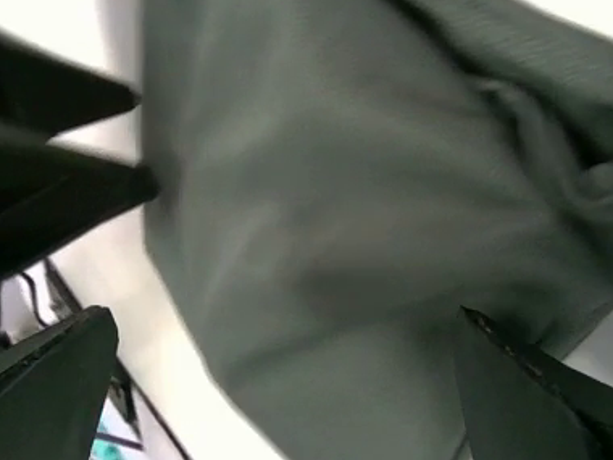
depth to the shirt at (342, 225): 174 millimetres
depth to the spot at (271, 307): 205 millimetres
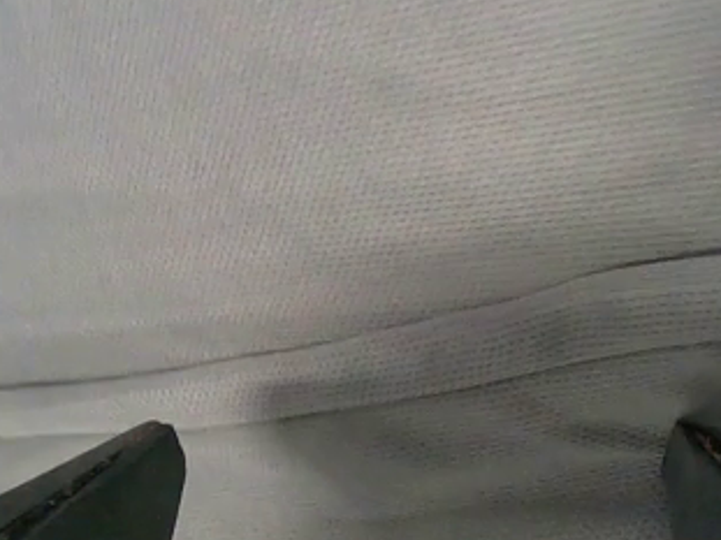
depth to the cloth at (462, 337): 152 millimetres
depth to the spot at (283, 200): 159 millimetres
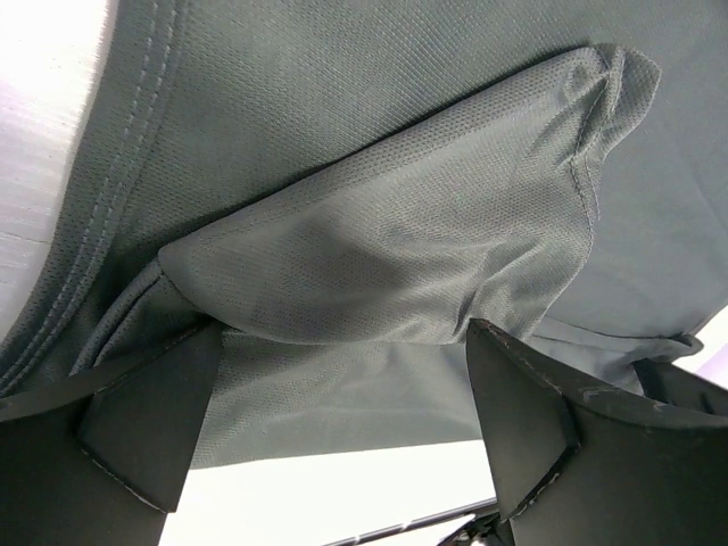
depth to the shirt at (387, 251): 157 millimetres
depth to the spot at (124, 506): 92 millimetres
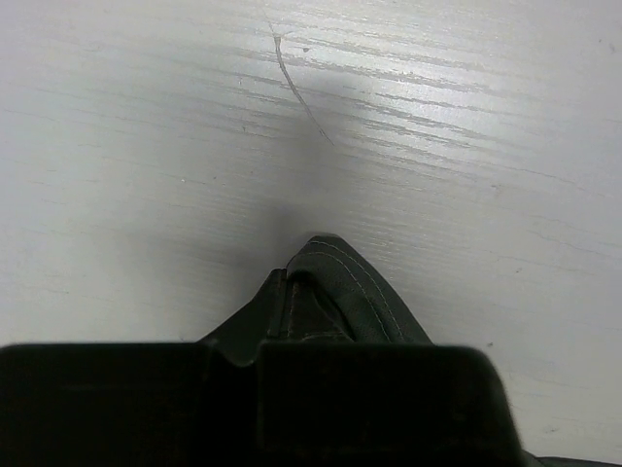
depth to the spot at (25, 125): 137 millimetres
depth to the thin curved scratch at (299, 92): 128 millimetres
